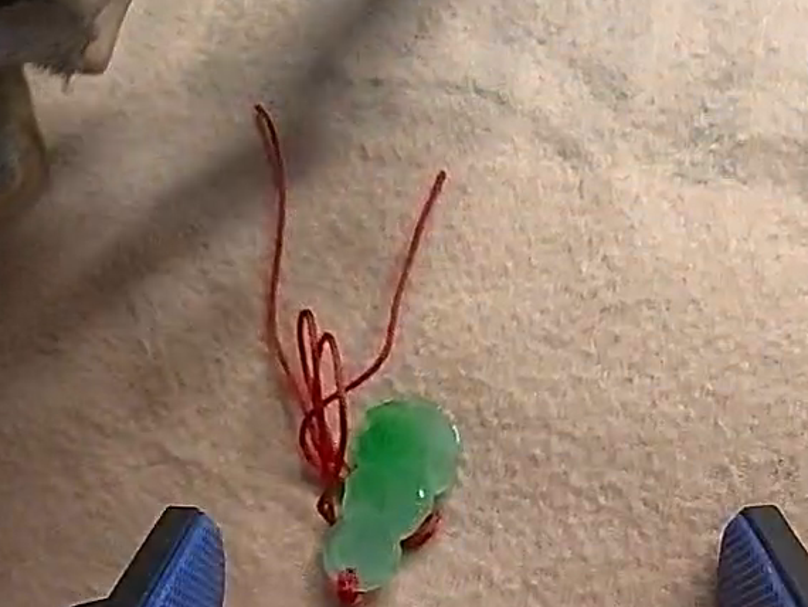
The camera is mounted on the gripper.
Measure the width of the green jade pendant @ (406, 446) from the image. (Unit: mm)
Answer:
15 millimeters.
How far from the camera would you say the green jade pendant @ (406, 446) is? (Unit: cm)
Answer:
13.5 centimeters.
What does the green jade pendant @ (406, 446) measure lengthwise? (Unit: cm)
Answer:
3.1 centimeters.
